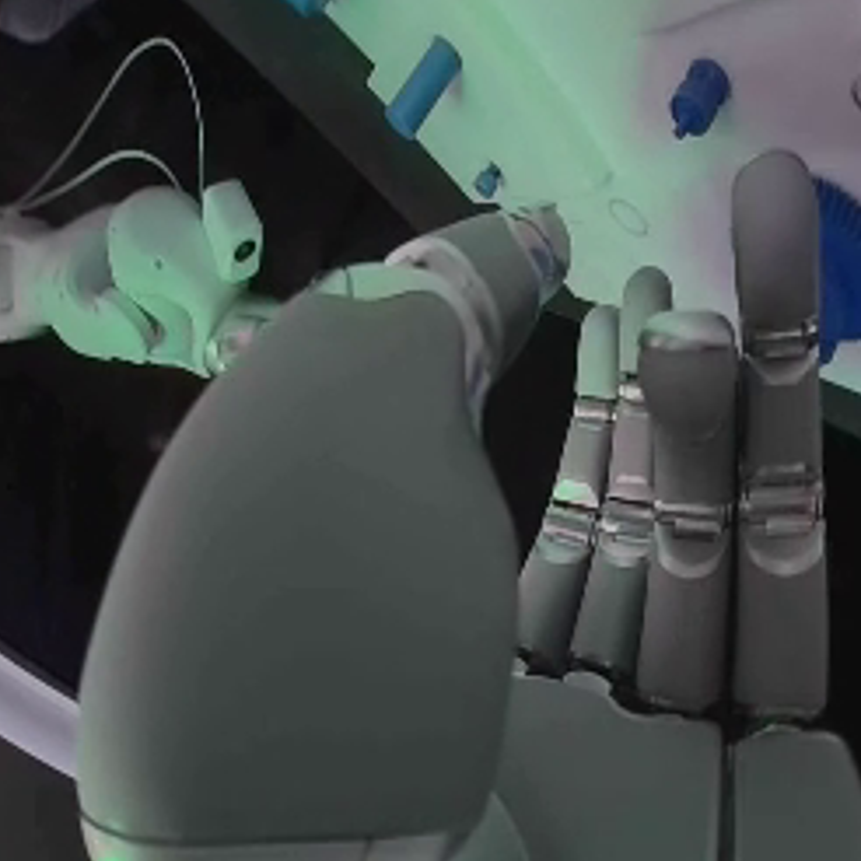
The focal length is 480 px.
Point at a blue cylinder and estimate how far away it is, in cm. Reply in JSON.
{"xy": [442, 64], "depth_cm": 19.4}
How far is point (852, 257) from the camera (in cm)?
11.5
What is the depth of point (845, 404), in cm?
22.8
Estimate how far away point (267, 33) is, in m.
0.413
